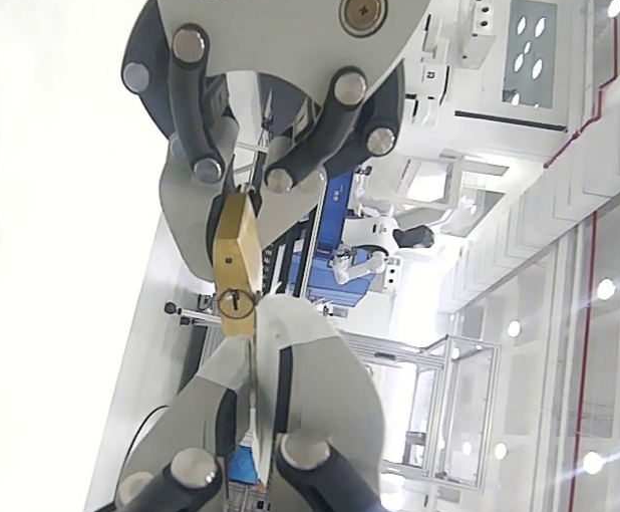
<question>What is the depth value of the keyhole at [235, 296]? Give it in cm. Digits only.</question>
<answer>14.4</answer>
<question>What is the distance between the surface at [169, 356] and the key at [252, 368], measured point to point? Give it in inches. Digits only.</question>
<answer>118.1</answer>
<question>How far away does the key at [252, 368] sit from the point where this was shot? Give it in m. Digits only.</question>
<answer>0.113</answer>
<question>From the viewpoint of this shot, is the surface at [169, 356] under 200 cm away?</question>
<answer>No</answer>
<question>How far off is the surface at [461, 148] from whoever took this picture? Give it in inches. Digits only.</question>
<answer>244.1</answer>
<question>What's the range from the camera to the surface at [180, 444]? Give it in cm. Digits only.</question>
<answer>8.6</answer>
